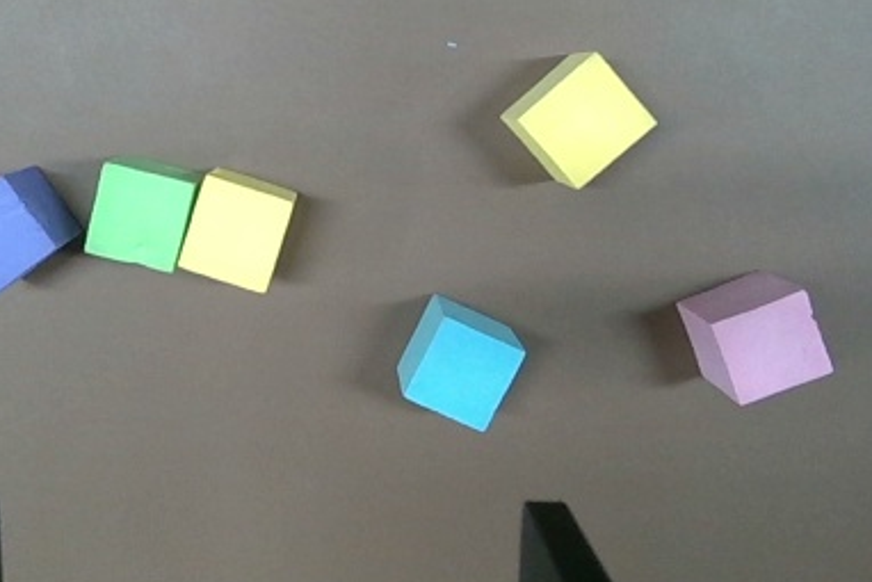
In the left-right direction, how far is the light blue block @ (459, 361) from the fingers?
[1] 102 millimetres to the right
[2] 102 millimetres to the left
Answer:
[1] 102 millimetres to the right
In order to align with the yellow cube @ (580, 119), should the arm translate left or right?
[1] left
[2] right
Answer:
[2] right
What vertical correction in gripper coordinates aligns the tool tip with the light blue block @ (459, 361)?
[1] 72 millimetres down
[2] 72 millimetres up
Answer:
[1] 72 millimetres down
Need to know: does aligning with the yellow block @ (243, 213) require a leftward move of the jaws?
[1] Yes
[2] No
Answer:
[1] Yes
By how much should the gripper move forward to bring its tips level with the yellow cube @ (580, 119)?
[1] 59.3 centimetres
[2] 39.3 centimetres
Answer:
[2] 39.3 centimetres
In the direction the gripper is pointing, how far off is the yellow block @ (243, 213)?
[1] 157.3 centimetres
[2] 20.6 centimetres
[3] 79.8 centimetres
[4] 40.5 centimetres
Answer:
[4] 40.5 centimetres
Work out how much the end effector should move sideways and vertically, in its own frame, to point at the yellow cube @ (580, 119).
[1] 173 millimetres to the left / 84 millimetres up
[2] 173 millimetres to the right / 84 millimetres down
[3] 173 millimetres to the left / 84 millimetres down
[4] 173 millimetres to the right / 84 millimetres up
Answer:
[4] 173 millimetres to the right / 84 millimetres up
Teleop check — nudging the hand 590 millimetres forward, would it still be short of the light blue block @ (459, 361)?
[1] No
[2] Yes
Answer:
[1] No
